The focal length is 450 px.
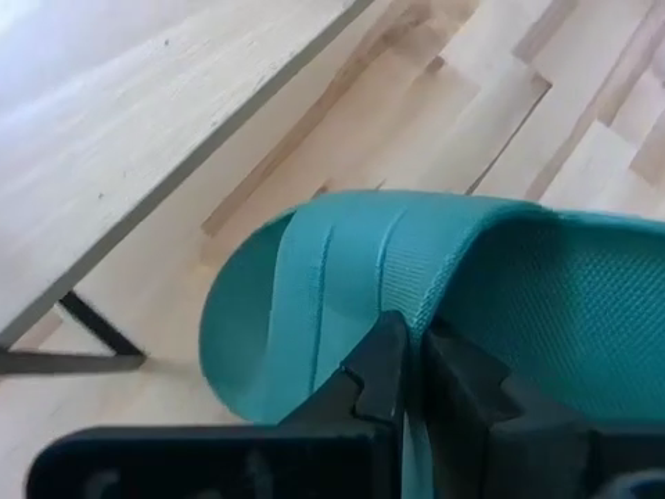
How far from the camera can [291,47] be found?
6.99 inches

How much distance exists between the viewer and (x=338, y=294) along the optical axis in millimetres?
124

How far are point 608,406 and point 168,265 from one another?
10.15 inches

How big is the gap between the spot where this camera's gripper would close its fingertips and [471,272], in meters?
0.037

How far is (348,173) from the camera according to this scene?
325 mm

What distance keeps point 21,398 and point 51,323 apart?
4.5cm

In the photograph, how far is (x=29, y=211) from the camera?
0.510 ft

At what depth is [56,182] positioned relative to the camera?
6.23 inches

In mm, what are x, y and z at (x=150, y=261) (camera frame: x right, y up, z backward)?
(-117, -8, -300)

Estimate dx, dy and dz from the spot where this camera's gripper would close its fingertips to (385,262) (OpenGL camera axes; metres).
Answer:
(-0.005, 0.017, -0.004)

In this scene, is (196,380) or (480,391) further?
(196,380)

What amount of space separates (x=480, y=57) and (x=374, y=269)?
12.28 inches

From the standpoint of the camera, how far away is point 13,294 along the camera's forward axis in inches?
5.88

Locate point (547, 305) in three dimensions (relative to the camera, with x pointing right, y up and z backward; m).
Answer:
(0.067, -0.017, -0.134)

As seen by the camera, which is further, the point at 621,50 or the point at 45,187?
the point at 621,50

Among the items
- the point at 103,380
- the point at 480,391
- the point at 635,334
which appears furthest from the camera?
the point at 103,380

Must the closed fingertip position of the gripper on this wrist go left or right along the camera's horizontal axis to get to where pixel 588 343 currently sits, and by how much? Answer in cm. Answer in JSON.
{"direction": "right", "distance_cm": 6.1}

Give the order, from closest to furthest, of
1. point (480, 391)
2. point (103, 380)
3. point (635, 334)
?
point (480, 391) → point (635, 334) → point (103, 380)

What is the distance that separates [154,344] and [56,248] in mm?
149

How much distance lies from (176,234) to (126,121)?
0.484 ft

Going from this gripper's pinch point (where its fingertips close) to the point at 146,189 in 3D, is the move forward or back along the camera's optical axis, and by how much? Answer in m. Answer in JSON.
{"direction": "forward", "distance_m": 0.052}

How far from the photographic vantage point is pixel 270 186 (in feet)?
1.044

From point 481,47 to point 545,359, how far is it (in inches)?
11.99

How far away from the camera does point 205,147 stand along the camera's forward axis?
0.168 meters

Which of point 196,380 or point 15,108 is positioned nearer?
point 15,108

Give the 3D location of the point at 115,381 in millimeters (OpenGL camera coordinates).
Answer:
(-131, -81, -282)

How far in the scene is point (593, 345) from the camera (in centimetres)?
13.4
